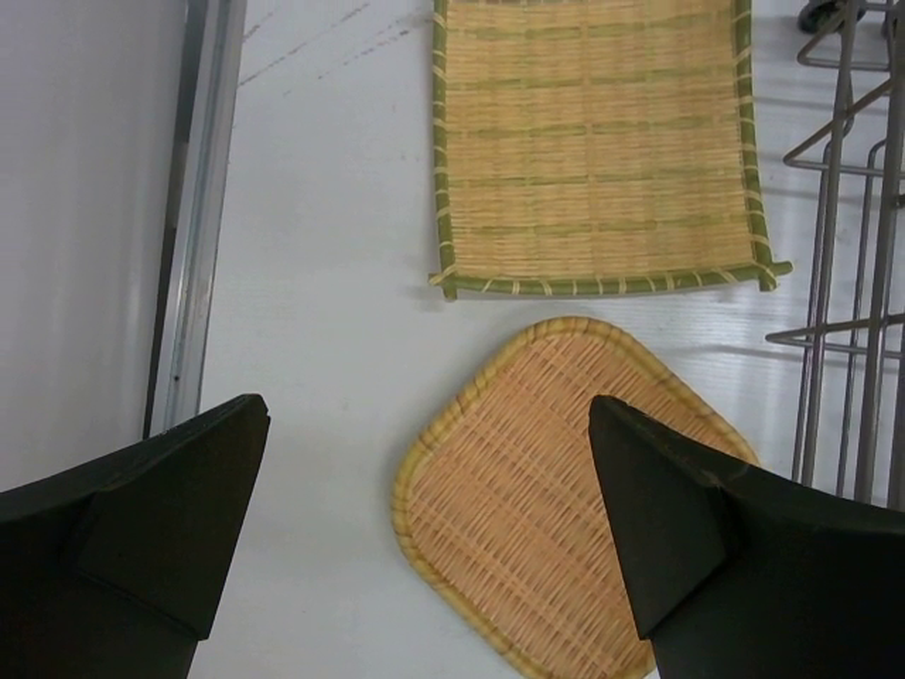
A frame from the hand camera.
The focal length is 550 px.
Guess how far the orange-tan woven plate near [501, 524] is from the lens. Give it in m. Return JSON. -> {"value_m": 0.353}
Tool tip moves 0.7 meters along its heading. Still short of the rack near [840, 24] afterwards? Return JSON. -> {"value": false}
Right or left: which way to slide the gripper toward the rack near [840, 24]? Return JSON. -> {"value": "right"}
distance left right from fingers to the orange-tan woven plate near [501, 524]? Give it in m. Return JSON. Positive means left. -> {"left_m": -0.035}
